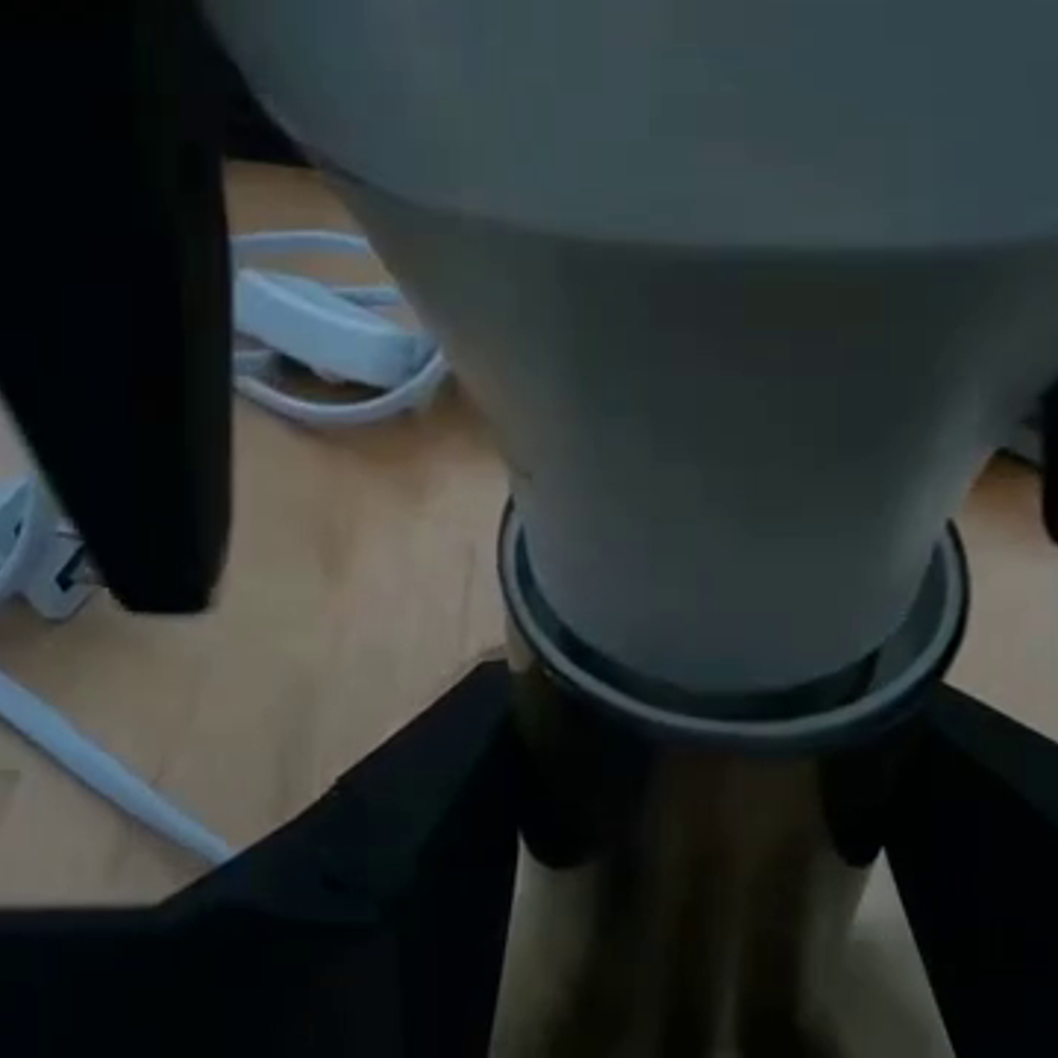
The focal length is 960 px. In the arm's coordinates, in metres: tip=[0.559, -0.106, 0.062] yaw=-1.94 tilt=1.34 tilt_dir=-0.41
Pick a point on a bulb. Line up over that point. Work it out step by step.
Bulb: pixel (721, 354)
Where the gripper would land: (627, 954)
Error right in the image ≈ -0.013 m (as if seen from straight overhead; perspective puts the point's pixel right of the landing spot)
Error up in the image ≈ -0.038 m (as if seen from straight overhead; perspective puts the point's pixel above the landing spot)
Image right, in the arm's axes = (cos(yaw), sin(yaw)) = (cos(-1.94), sin(-1.94)) = (-0.361, -0.933)
Image up, in the arm's axes = (-sin(yaw), cos(yaw)) = (0.933, -0.361)
Move = error right · image right + error up · image up = -0.013 · (-0.361, -0.933) + (-0.038) · (0.933, -0.361) = (-0.031, 0.026) m
New position = tip + move = (0.559, -0.106) + (-0.031, 0.026) = (0.528, -0.080) m
Length of the move = √((-0.031)² + 0.026²) = 0.040 m
Already lined up (within 0.02 m)? 0.040 ≥ 0.02, so no
